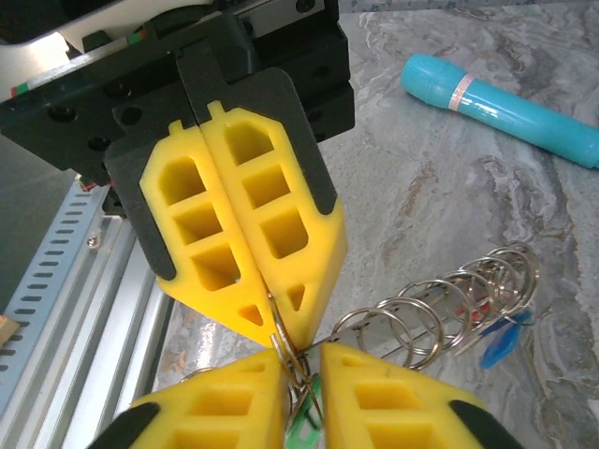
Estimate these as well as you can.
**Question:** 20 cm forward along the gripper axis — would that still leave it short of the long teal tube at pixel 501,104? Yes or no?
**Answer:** yes

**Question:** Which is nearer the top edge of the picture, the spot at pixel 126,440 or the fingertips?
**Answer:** the fingertips

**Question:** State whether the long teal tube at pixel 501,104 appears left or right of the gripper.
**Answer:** right

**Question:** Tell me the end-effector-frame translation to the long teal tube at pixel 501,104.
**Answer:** right by 19.2 cm / up by 2.9 cm / forward by 29.3 cm

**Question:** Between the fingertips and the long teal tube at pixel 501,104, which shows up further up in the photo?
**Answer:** the long teal tube at pixel 501,104

